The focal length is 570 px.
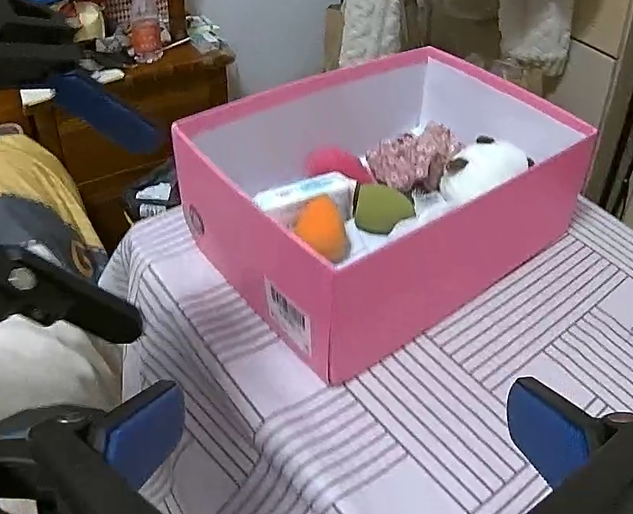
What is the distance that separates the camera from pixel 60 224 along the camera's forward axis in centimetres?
95.8

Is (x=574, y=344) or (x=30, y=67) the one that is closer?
(x=30, y=67)

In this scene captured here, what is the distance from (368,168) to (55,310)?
439 millimetres

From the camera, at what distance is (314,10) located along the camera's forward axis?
1.629m

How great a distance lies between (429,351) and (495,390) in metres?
0.057

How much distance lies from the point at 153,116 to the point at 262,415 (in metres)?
0.972

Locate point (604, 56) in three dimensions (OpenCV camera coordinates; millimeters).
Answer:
(680, -480, 1196)

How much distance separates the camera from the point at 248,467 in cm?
35.5

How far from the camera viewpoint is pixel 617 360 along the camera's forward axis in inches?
15.46

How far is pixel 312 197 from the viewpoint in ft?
1.542

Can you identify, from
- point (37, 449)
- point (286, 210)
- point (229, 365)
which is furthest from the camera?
point (286, 210)

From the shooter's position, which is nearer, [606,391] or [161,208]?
[606,391]

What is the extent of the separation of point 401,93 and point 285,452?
374 millimetres

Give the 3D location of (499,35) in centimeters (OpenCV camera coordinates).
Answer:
(47.4, -58.4, 138.9)

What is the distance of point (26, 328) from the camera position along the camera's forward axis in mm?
712

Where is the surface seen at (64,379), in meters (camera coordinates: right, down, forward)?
(-0.320, 0.154, 0.675)

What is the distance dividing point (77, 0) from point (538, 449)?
1.313 m

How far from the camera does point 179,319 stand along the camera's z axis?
425 millimetres

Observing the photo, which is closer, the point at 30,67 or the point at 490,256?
the point at 30,67

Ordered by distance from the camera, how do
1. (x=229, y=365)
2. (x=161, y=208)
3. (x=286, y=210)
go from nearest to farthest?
(x=229, y=365) < (x=286, y=210) < (x=161, y=208)

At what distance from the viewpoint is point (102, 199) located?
1.239 metres

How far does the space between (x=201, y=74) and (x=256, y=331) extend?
0.907 metres

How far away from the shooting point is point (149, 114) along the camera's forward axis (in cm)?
118.2
